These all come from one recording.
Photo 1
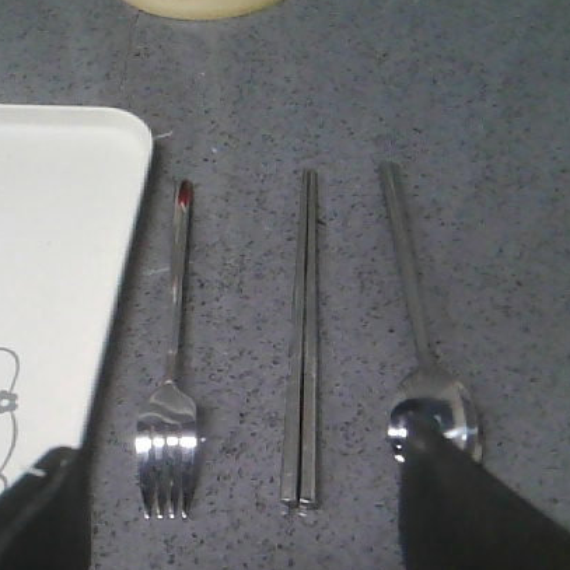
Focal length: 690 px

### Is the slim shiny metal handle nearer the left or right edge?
left

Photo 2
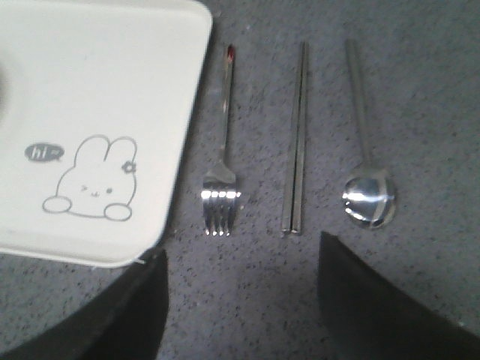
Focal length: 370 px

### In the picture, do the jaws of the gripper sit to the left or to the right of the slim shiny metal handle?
left

